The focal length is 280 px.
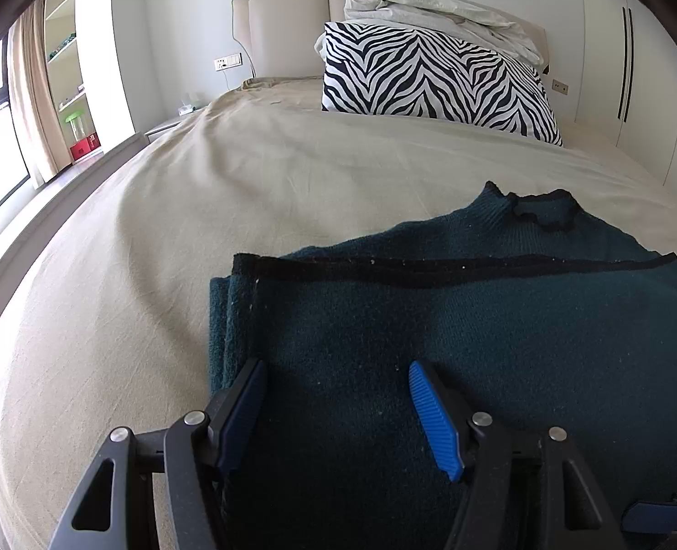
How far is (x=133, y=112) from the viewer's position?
43.21 inches

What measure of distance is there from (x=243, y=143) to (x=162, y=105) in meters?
1.722

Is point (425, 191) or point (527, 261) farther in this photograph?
point (425, 191)

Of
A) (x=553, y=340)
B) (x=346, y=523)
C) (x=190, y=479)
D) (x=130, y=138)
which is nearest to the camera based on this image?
(x=190, y=479)

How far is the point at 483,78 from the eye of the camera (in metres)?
0.459

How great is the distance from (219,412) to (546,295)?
169 millimetres

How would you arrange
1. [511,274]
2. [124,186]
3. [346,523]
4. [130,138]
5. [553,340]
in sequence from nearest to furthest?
[346,523] < [553,340] < [511,274] < [124,186] < [130,138]

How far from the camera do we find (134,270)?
163 millimetres

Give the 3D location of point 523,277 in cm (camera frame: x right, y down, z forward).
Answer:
(10.9, 0.0, 13.9)

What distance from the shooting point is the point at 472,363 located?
0.106 metres

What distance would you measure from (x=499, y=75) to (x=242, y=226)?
0.692 meters

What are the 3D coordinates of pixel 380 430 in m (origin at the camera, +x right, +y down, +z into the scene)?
(0.016, 0.056, 0.089)

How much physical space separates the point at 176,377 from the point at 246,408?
5.5 centimetres

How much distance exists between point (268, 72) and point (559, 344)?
1.637m

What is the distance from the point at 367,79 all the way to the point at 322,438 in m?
0.616

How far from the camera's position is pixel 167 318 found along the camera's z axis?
0.440ft

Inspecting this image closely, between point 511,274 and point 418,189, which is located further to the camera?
point 418,189

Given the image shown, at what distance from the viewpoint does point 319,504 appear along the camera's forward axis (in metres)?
0.071

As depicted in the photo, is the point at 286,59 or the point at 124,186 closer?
the point at 124,186

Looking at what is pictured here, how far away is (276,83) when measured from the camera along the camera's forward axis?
115.6cm

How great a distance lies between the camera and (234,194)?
239 mm

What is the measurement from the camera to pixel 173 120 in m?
1.303

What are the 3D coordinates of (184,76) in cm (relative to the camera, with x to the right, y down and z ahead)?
(-98.1, -130.0, 125.5)
